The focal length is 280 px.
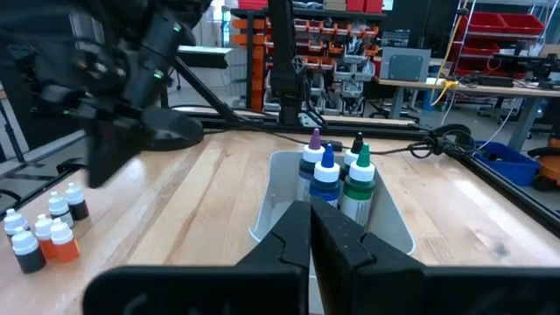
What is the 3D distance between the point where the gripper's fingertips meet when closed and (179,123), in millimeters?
196

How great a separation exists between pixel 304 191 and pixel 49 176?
7.566 feet

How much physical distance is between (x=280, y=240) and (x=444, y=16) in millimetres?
3964

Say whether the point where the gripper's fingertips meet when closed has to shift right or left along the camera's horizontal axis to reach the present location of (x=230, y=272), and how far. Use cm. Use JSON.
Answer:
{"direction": "left", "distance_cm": 1.7}

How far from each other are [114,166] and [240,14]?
7.797 ft

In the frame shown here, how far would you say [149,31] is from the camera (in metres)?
0.294

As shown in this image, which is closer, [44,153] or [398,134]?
[398,134]

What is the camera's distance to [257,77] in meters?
2.522

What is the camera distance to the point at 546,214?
400 mm

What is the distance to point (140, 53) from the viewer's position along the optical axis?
11.34 inches

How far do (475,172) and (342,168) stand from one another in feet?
1.155

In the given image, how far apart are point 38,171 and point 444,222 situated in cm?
259.4

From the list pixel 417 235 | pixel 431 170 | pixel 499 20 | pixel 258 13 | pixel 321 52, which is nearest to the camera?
pixel 417 235

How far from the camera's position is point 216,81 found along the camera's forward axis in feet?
11.533

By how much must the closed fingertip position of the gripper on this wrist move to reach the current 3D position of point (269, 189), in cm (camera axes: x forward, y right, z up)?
(26.7, -2.5, -2.1)

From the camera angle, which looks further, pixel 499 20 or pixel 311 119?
pixel 499 20

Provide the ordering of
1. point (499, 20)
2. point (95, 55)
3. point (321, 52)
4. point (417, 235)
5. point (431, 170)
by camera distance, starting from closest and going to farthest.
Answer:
point (95, 55), point (417, 235), point (431, 170), point (321, 52), point (499, 20)

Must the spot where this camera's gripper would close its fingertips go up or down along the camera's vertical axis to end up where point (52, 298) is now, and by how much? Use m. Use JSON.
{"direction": "down", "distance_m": 0.107}

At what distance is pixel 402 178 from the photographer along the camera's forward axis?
51.6cm

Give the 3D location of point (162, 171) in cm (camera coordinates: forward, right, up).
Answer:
(49.0, -20.5, -2.2)

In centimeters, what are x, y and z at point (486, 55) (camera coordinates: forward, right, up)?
(332.1, 242.6, 122.2)

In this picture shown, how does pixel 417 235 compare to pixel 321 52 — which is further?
pixel 321 52

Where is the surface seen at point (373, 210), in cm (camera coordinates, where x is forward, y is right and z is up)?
(34.3, 11.1, -6.2)

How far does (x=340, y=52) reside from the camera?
2.054 meters

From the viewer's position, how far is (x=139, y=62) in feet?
0.937

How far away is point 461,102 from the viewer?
3656 millimetres

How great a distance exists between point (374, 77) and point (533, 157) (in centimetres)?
148.5
